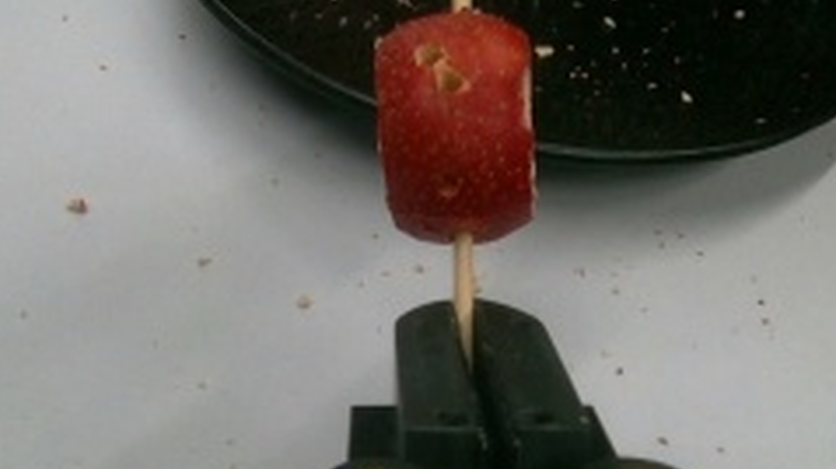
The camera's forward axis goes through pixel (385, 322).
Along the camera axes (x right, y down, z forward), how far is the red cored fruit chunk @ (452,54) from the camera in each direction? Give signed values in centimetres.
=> (0.7, -2.8, 7.9)
